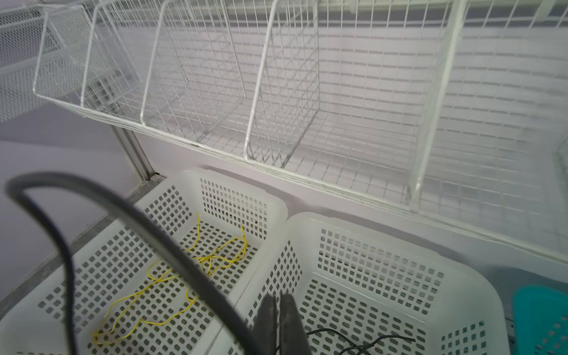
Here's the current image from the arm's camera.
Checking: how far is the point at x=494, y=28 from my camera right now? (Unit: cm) It's 19.6 cm away.
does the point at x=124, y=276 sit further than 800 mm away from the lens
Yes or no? no
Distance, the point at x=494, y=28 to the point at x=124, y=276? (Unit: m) 0.570 m
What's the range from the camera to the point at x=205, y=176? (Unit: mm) It's about 483 mm away.
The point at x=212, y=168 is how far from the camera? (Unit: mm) Maybe 530 mm.
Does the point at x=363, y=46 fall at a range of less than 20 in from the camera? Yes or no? yes
